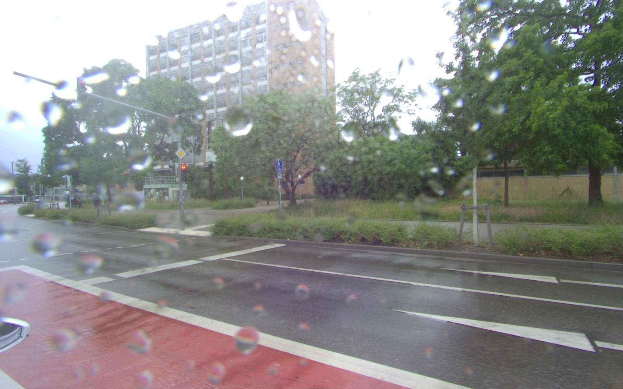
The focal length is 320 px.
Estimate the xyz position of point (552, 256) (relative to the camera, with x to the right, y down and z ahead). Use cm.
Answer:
(565, 128, 749)

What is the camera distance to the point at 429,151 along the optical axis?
2260 cm

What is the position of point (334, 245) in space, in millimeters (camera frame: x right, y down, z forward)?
(698, 1336, 9895)

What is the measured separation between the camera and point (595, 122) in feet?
44.4

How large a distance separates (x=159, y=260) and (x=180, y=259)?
51 centimetres

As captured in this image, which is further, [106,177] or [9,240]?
[106,177]

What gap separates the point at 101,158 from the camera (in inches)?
805

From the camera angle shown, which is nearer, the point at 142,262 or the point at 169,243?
the point at 142,262

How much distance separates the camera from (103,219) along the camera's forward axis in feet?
66.0

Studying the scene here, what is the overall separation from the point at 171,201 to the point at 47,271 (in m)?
30.9

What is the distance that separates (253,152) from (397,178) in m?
12.0

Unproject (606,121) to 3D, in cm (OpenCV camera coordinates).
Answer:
(1345, -347, 1454)

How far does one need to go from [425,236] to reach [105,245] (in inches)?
422

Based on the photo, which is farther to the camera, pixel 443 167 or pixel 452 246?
pixel 443 167

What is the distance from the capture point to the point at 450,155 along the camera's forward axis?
2585 cm

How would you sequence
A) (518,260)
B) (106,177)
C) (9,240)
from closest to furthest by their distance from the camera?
(518,260) < (9,240) < (106,177)

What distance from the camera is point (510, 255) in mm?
7793

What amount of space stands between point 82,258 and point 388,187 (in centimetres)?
1866

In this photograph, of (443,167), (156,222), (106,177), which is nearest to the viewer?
(156,222)

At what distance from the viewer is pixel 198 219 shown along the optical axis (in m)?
20.1

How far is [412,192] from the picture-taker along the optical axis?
26542 millimetres

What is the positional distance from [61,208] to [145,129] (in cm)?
1933

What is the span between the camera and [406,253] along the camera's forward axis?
8698 mm
